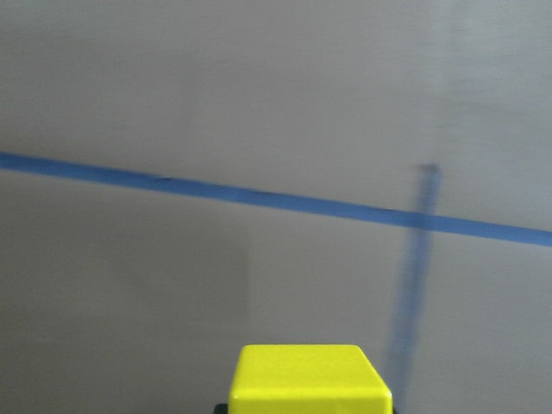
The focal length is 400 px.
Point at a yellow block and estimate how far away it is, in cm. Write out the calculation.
Location: (279, 379)
Edge pixels: (234, 379), (381, 379)
Apparent size = 381 − 234 = 147 px
Physical size ≈ 4.9 cm
Distance from the camera = focal length × physical size ÷ apparent size = 400 × 4.9 ÷ 147 = 13.3 cm
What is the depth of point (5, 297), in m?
0.222
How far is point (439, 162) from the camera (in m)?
0.252
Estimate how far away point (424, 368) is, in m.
0.243
